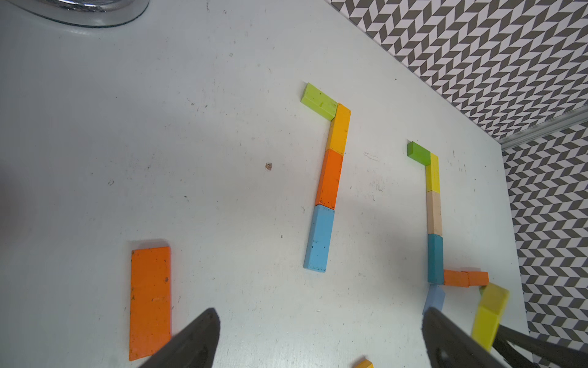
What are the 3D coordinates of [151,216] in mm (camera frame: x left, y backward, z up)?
(168, -217, -21)

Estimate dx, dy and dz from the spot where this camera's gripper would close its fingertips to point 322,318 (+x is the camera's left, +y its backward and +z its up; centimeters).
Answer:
(-1.6, -18.7, -10.7)

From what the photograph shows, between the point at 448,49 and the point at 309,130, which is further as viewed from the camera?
the point at 448,49

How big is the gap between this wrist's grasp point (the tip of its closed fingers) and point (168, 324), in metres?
0.18

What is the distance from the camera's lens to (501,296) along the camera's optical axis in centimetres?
18.5

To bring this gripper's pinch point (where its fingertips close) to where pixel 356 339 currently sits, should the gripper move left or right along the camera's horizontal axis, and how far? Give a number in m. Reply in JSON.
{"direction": "right", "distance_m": 0.067}

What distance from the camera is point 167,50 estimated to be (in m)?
0.26

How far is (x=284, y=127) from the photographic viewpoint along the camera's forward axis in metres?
0.32

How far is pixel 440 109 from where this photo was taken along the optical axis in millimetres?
588

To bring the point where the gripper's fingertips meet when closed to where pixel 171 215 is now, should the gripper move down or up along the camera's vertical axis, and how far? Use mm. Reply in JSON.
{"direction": "up", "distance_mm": 29}

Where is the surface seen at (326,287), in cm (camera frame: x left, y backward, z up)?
(-2.4, -29.6, -12.3)

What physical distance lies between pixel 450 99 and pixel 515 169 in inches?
14.68

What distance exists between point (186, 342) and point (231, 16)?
0.40 metres

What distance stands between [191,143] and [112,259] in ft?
0.45

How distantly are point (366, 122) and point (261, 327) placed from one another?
1.228ft

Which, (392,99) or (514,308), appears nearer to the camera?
(392,99)

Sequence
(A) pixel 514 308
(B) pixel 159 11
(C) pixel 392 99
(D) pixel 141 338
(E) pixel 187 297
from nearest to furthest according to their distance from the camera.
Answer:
(D) pixel 141 338 → (E) pixel 187 297 → (B) pixel 159 11 → (C) pixel 392 99 → (A) pixel 514 308

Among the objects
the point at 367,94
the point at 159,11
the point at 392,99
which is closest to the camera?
the point at 159,11

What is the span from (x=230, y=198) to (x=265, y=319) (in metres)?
0.14

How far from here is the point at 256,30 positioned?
1.101 feet

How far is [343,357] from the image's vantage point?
0.934ft

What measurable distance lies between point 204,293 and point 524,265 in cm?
89.5

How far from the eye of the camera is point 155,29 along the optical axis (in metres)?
0.26

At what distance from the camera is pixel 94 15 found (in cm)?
22.6

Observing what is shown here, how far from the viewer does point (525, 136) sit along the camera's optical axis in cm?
70.0

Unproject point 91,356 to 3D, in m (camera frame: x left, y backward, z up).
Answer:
(0.190, -0.177, -0.130)

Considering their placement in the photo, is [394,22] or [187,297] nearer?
[187,297]
